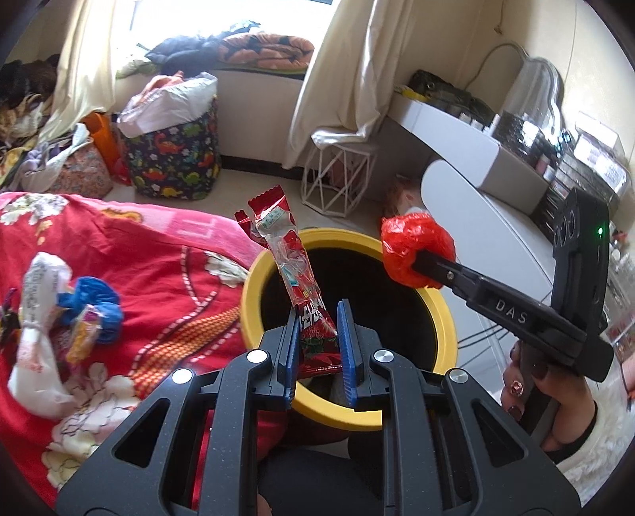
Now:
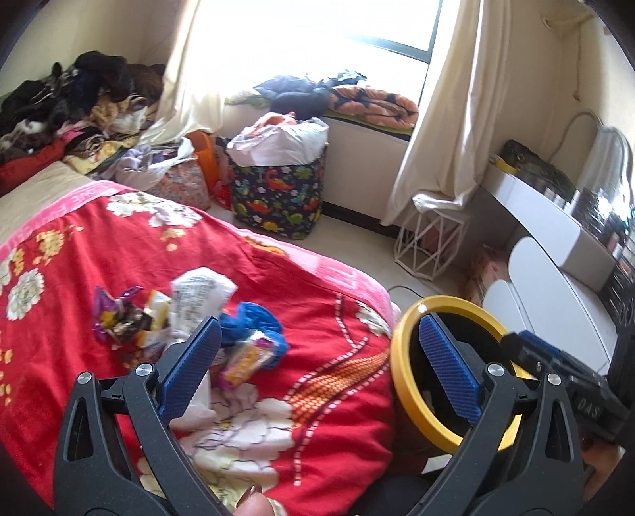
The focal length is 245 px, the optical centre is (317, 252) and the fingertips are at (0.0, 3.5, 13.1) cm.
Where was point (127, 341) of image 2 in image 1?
[6, 343]
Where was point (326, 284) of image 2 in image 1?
[172, 239]
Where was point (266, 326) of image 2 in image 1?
[102, 298]
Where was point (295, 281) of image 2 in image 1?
[141, 243]
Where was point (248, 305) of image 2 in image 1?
[84, 279]
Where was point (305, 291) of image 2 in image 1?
[152, 251]
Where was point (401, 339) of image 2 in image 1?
[248, 287]
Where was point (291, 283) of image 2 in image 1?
[138, 246]
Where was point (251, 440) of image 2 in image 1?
[99, 422]
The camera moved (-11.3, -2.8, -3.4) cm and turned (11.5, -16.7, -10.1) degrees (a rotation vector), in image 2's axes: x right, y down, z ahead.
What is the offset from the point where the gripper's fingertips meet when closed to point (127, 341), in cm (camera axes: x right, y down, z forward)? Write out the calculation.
In image 1: (6, 343)
Lens distortion: too large to triangulate
Depth by eye ≈ 17.1 cm
Right of the camera ≈ -18.2 cm
Down from the camera ≈ 8.6 cm
Offset = (right, down, depth) - fingertips = (-18.2, 8.6, 17.1) - (0.0, 3.5, 13.1) = (-18.2, 5.1, 4.0) cm
Between the fingers? no
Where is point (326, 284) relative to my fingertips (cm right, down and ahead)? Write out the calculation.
In image 1: (172, 239)
Lens distortion: too large to triangulate
Depth by eye ≈ 35.0 cm
Right of the camera = (x - centre x) * depth / focal length = (326 - 317) * 35.0 / 245 = 1.3 cm
Down from the camera = (y - centre y) * depth / focal length = (284 - 252) * 35.0 / 245 = 4.6 cm
Offset = (right, down, depth) - fingertips = (1.3, 4.6, 35.0) - (0.0, 3.5, 13.1) = (1.3, 1.1, 21.9) cm
Between the fingers? no
